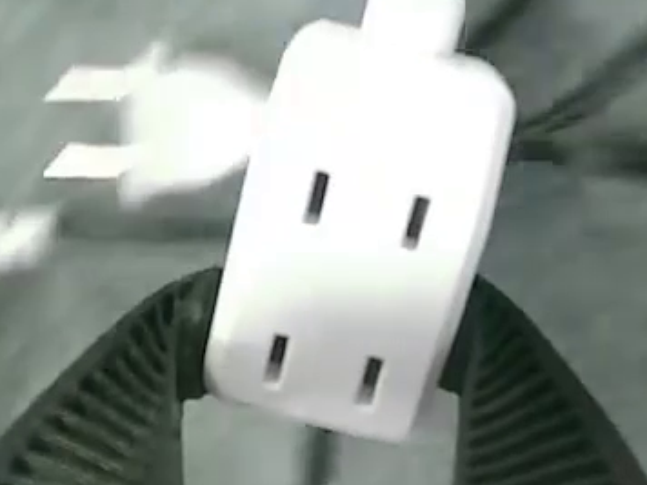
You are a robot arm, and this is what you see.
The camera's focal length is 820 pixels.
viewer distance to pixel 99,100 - 0.162 meters
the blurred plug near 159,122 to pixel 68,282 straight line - 0.038 meters
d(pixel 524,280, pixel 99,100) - 0.088 meters
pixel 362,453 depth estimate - 0.160 meters
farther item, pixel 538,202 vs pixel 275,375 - pixel 538,202
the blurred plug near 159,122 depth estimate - 0.160 meters
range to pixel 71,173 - 0.165 meters
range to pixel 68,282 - 0.169 meters
